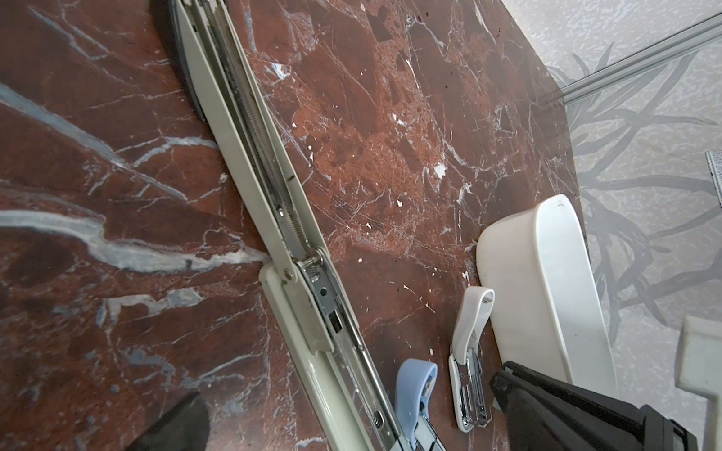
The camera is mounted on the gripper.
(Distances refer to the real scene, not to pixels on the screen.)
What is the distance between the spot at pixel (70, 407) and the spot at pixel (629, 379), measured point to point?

roughly 881 mm

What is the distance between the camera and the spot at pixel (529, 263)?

Close to 262 mm.

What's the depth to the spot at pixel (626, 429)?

It's about 182 mm away.

